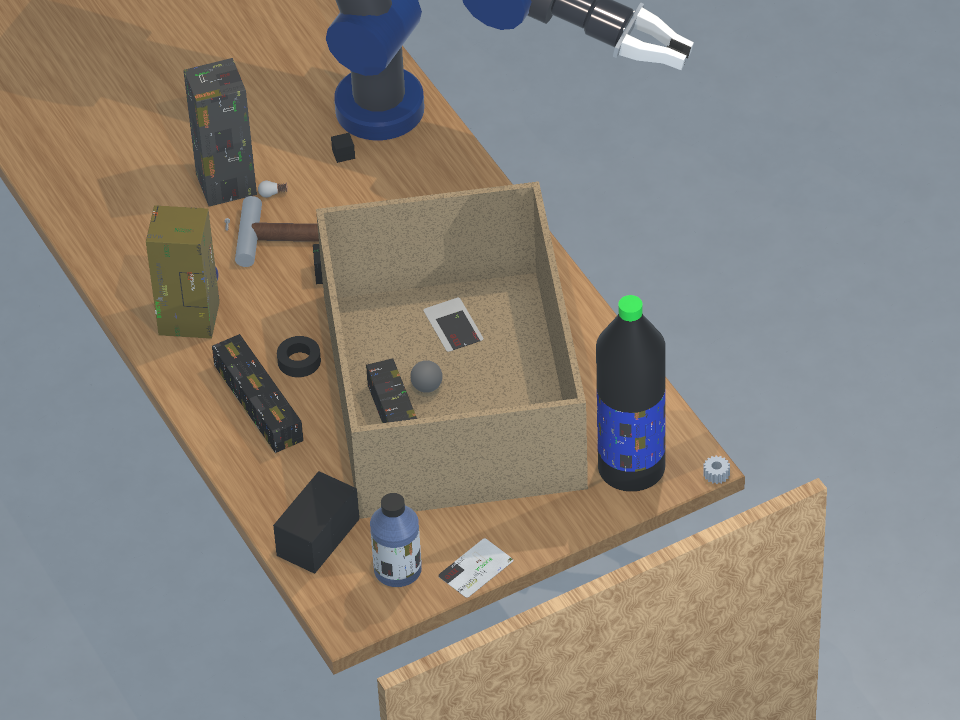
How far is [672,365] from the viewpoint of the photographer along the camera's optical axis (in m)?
6.204

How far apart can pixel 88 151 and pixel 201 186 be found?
183 millimetres

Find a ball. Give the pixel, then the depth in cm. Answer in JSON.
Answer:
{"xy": [426, 376], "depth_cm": 525.5}

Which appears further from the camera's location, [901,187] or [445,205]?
[901,187]

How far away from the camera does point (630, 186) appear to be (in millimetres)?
6469

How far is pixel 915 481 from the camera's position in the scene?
19.780 feet

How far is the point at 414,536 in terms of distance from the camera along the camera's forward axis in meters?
5.014

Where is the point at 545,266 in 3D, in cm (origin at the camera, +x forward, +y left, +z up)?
(526.9, -8.7, 12.4)

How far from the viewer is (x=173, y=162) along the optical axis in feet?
18.359

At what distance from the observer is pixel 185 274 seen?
527.7 centimetres

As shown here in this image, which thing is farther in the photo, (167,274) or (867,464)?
(867,464)

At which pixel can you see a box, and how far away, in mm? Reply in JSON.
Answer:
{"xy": [220, 131], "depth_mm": 5437}

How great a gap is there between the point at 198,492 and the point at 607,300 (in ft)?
2.420

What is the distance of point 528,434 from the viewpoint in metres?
5.071

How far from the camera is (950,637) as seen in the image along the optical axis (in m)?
5.827

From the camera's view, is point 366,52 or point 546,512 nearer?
point 546,512

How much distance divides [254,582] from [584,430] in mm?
1009

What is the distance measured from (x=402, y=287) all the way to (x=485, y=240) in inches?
5.38

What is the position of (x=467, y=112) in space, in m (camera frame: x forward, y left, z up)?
(6.597, 0.021, 0.411)
